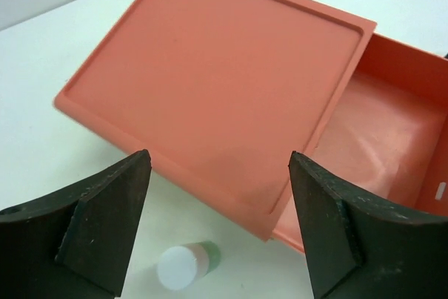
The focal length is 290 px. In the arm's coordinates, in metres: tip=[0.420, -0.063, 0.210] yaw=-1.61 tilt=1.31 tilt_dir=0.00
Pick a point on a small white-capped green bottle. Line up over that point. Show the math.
Small white-capped green bottle: pixel (186, 264)
Spot straight below the gripper: (234, 181)
Error right in the image ≈ -0.039 m
Error up in the image ≈ -0.052 m
Image right, in the arm's axes = (cos(yaw), sin(yaw)) = (cos(-1.61), sin(-1.61)) = (-0.039, -0.999)
Image up, in the arm's axes = (-sin(yaw), cos(yaw)) = (0.999, -0.039)
Move = error right × image right + error up × image up = -0.039 × (-0.039, -0.999) + (-0.052) × (0.999, -0.039) = (-0.050, 0.041) m
Target = tip + move = (0.420, -0.063) + (-0.050, 0.041) = (0.370, -0.022) m
Distance to move = √((-0.050)² + 0.041²) = 0.065 m
Already lined up (within 0.02 m)? 0.065 ≥ 0.02, so no
